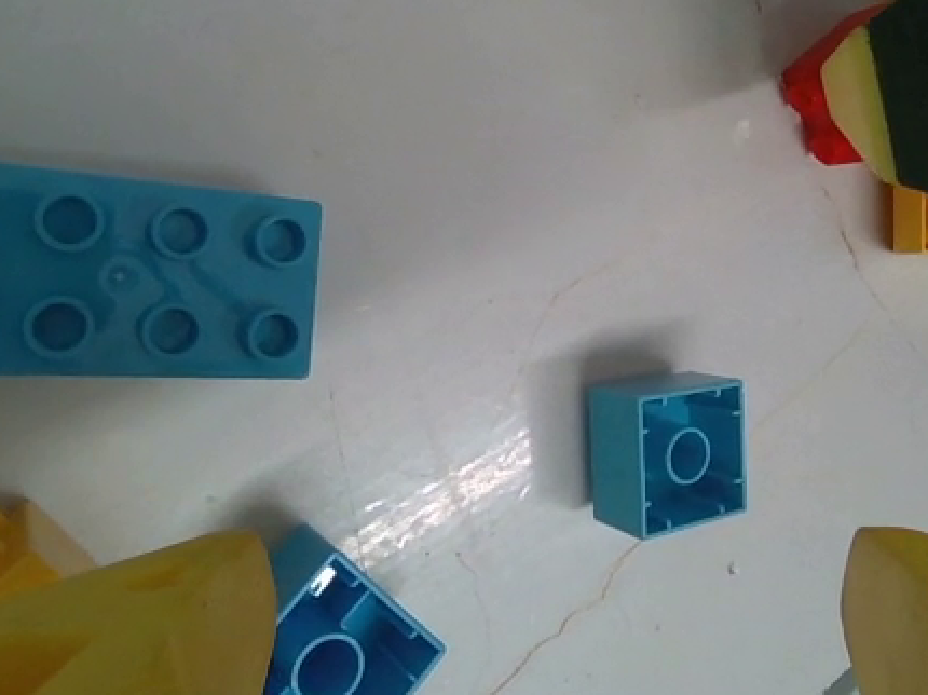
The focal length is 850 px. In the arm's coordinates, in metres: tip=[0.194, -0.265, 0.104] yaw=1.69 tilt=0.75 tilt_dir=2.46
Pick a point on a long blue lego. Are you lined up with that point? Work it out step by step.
Long blue lego: at (83, 266)
Spot straight below the gripper: (308, 453)
Offset right in the image ~ -0.042 m
Offset up in the image ~ 0.036 m
Image right, in the arm's axes = (cos(yaw), sin(yaw)) = (cos(1.69), sin(1.69)) = (-0.119, 0.993)
Image up, in the arm's axes = (-sin(yaw), cos(yaw)) = (-0.993, -0.119)
Move = offset right * image right + offset up * image up = -0.042 * (-0.119, 0.993) + 0.036 * (-0.993, -0.119) = (-0.031, -0.046) m
New position = tip + move = (0.194, -0.265) + (-0.031, -0.046) = (0.163, -0.311) m
Distance to move = sqrt((-0.031)**2 + (-0.046)**2) = 0.055 m
Lined up (within 0.02 m)? 0.055 >= 0.02, so no
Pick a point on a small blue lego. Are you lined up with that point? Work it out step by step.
Small blue lego: at (667, 450)
Spot straight below the gripper: (308, 453)
Offset right in the image ~ 0.074 m
Offset up in the image ~ -0.004 m
Image right, in the arm's axes = (cos(yaw), sin(yaw)) = (cos(1.69), sin(1.69)) = (-0.119, 0.993)
Image up, in the arm's axes = (-sin(yaw), cos(yaw)) = (-0.993, -0.119)
Move = offset right * image right + offset up * image up = 0.074 * (-0.119, 0.993) + (-0.004) * (-0.993, -0.119) = (-0.005, 0.074) m
New position = tip + move = (0.194, -0.265) + (-0.005, 0.074) = (0.189, -0.191) m
Distance to move = sqrt((-0.005)**2 + 0.074**2) = 0.074 m
Lined up (within 0.02 m)? 0.074 >= 0.02, so no
